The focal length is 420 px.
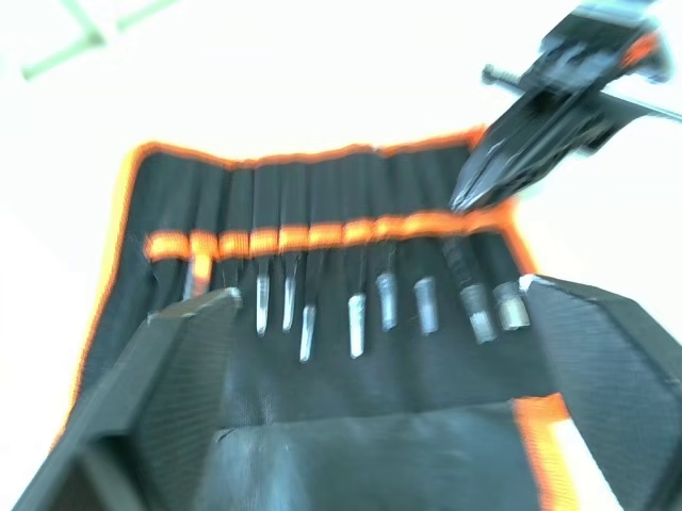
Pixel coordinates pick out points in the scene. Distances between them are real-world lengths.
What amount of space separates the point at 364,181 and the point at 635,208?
142 millimetres

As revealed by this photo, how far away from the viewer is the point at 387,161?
238 mm

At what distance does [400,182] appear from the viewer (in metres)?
0.229

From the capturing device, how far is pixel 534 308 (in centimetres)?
9.7

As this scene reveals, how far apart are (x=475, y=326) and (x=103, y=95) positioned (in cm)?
28.1

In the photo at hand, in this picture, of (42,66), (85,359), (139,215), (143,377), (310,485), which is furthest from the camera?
(42,66)

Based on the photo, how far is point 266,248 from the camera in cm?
20.4

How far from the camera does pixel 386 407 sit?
158mm

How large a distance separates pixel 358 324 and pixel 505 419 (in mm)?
67

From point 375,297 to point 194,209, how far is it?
0.106 meters

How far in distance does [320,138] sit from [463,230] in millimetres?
101

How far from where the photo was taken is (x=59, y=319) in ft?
0.608

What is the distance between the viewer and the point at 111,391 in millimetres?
60

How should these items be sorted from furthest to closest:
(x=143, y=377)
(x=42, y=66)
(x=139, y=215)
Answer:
(x=42, y=66), (x=139, y=215), (x=143, y=377)

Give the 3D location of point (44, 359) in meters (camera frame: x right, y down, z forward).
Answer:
(-0.125, 0.044, 0.174)

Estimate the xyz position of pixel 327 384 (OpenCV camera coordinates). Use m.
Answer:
(-0.005, 0.051, 0.165)

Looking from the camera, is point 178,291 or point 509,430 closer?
point 509,430

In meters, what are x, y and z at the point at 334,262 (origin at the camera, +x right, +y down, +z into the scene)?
(-0.003, 0.004, 0.199)

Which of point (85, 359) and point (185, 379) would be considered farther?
point (85, 359)

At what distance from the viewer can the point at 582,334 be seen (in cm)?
7.8

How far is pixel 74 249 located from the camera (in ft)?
0.682

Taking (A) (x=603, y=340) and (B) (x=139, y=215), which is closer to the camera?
(A) (x=603, y=340)

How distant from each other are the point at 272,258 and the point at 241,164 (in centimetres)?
6.9
